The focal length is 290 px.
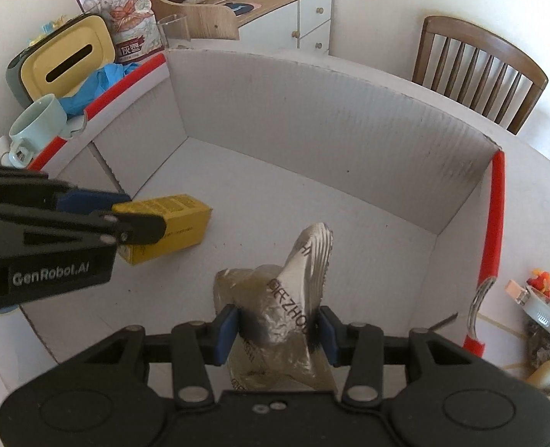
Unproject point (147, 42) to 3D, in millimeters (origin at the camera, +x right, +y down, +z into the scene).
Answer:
(-245, -355, 434)

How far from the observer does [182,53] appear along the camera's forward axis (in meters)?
0.209

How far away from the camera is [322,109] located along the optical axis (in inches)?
7.61

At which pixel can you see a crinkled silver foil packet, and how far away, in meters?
(285, 302), 0.123 meters

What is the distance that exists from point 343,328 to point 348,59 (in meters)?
1.138

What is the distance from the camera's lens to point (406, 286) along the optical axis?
0.655 feet

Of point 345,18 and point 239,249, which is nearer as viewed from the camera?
point 239,249

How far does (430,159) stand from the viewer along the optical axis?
17.1 centimetres

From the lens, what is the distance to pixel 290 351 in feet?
0.390

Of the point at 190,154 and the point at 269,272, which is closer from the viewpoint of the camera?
the point at 269,272

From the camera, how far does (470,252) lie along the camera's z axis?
0.413ft

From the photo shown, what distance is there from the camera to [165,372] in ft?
0.568

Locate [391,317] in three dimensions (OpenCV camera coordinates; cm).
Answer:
(8.5, 6.7, 18.8)

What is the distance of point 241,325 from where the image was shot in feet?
0.429

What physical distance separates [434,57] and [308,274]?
3.187 ft

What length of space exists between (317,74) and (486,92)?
3.130 feet

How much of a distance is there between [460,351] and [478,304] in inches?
1.68
